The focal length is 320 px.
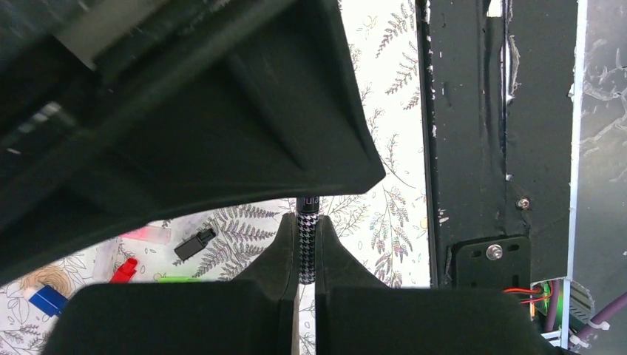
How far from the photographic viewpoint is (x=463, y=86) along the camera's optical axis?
0.257 m

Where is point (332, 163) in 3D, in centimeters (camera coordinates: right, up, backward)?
(0.5, 0.6, -10.1)

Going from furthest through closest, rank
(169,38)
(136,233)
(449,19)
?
(136,233)
(449,19)
(169,38)

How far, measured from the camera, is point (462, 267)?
0.286m

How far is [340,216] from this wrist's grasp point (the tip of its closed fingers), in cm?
12.9

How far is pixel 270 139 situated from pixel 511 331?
0.227ft

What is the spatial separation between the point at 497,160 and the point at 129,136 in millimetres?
283

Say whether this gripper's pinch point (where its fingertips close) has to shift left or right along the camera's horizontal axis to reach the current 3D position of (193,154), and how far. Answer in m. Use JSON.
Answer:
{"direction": "left", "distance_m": 0.028}

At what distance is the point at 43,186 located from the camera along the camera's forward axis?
5.5 centimetres

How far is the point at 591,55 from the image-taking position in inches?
10.08

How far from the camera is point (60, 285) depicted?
27.1 centimetres

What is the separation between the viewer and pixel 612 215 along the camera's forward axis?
0.950 feet

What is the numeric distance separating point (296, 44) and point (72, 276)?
30.6 cm

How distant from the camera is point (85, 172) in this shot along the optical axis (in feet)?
0.205

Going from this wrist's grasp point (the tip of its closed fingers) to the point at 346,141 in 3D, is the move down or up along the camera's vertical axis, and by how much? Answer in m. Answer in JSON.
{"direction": "up", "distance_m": 0.031}

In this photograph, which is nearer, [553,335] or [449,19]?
[449,19]

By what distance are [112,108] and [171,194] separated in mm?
28

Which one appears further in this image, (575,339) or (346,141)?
(575,339)

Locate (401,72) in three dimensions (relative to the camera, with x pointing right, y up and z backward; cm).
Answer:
(6.9, 8.6, -25.2)

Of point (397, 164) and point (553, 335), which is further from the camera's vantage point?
point (553, 335)

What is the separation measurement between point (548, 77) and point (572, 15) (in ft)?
0.156

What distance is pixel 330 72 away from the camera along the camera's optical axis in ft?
0.260

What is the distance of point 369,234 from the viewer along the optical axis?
0.280m

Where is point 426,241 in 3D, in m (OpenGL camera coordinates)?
(0.100, -0.055, -0.286)

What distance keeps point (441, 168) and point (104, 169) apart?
0.838 feet

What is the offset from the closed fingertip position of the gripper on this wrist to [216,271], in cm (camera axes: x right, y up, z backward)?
(-8.4, -6.1, -12.9)

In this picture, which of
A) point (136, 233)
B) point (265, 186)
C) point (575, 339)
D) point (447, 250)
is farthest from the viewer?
point (575, 339)
